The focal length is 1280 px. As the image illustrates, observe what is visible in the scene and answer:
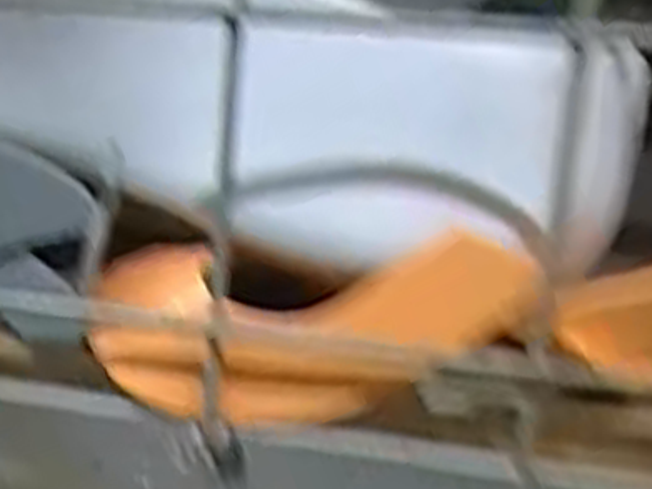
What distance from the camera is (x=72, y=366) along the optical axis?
0.957 feet

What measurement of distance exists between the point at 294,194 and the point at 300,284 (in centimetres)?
2.0

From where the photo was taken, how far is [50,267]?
0.287m

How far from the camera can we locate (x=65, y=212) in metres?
0.284

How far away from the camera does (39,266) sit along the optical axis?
287 mm

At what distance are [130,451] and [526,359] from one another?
88mm

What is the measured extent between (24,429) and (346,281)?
0.082 meters

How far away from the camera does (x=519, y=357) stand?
26.9 cm

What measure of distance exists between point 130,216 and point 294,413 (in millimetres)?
60

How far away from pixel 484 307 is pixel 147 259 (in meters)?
0.082

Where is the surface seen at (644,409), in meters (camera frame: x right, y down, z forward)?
(0.064, 0.034, 0.275)

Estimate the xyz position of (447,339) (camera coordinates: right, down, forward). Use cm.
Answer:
(2.5, 2.0, 27.5)

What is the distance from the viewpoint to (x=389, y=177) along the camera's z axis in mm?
280

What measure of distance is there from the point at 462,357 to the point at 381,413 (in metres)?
0.024

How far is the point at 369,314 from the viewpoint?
0.909ft

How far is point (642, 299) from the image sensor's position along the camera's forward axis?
0.884 feet

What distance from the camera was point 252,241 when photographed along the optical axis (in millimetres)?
284

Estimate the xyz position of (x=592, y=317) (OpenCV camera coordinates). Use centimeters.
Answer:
(5.2, 1.5, 26.8)
